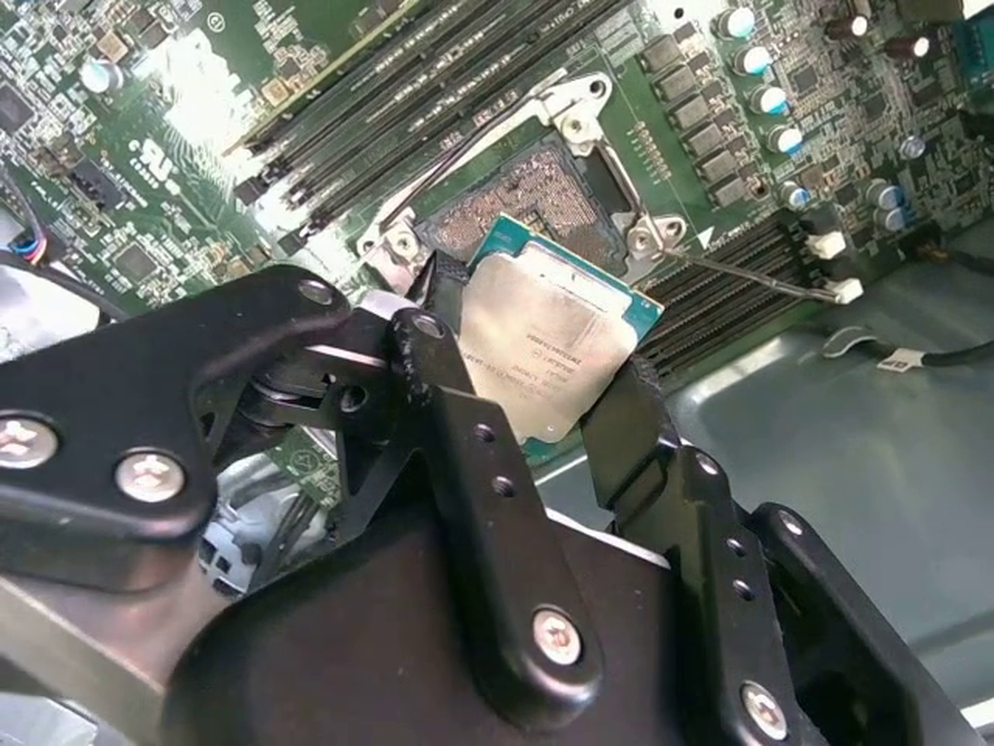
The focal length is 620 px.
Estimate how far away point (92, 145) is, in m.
0.20
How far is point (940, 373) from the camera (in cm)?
19.3
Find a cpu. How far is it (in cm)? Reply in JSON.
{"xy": [550, 334], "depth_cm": 14.4}
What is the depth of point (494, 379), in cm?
14.9
